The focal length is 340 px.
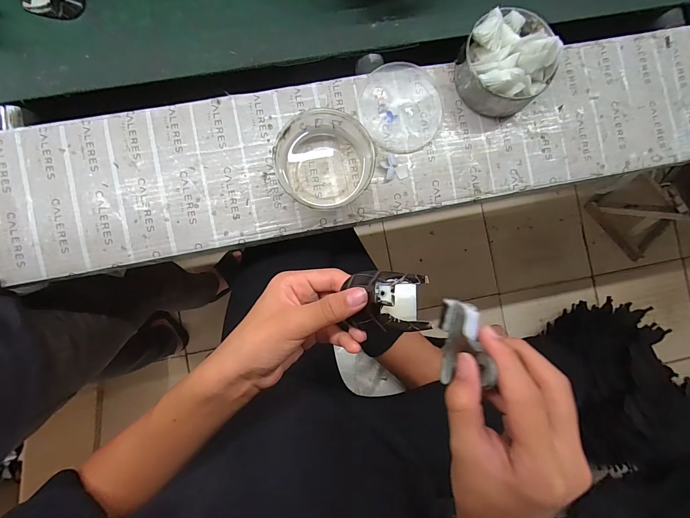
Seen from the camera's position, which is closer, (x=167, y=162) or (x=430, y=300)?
(x=167, y=162)

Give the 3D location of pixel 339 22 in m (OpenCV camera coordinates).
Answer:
(-0.008, -0.340, 0.491)

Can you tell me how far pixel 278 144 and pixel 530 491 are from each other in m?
0.382

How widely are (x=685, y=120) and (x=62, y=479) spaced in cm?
86.7

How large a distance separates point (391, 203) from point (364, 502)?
0.337m

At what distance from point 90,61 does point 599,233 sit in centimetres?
169.2

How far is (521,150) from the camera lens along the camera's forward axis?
48.4cm

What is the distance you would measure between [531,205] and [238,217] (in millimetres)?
1311

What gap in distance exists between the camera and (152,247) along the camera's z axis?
0.442m

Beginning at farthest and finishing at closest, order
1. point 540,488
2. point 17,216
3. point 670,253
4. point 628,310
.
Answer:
point 670,253 → point 628,310 → point 17,216 → point 540,488

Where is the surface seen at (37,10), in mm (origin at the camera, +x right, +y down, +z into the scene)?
(-411, -332, 456)

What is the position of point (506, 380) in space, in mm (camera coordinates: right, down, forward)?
(94, 71, 199)

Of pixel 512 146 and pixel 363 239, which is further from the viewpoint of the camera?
pixel 363 239

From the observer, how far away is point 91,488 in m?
0.288

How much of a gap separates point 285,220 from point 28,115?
1.257 feet

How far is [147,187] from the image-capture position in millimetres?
441

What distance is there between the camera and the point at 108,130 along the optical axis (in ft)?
1.454

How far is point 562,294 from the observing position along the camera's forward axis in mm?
1392

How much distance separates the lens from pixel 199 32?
0.475 m

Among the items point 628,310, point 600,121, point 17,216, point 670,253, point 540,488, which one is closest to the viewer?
point 540,488

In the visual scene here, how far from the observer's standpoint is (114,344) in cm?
61.7

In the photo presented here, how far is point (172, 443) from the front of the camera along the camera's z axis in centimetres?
28.1

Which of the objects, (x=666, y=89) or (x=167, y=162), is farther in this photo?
(x=666, y=89)
